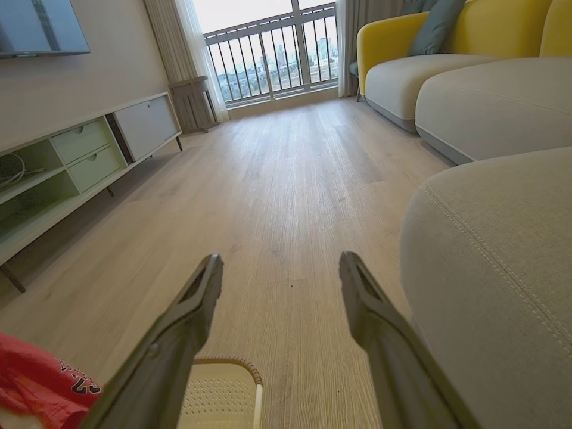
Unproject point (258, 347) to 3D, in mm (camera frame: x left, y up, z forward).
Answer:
(64, -308, 677)

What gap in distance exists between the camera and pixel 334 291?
30.80 inches

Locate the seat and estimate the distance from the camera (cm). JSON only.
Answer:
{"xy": [540, 261], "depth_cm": 27.5}

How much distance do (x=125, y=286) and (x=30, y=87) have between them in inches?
58.32

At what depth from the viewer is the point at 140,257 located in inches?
45.45

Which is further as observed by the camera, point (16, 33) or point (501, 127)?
point (16, 33)

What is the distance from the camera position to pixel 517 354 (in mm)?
258

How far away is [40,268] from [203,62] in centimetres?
283.1

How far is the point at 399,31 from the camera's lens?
2.484 meters

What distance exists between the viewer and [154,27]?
121.39 inches

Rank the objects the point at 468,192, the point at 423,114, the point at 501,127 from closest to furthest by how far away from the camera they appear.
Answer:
the point at 468,192 → the point at 501,127 → the point at 423,114

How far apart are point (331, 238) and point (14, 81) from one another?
190.4 cm

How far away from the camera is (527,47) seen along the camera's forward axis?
1457 mm

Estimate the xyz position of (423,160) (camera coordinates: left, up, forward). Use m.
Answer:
(-0.645, 0.254, 1.397)

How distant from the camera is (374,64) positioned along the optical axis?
2.655 m

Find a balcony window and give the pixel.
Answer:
(279, 48)

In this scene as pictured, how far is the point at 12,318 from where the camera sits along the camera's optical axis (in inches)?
38.38

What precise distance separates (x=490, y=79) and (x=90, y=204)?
222.6 centimetres

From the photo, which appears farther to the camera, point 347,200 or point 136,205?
point 136,205
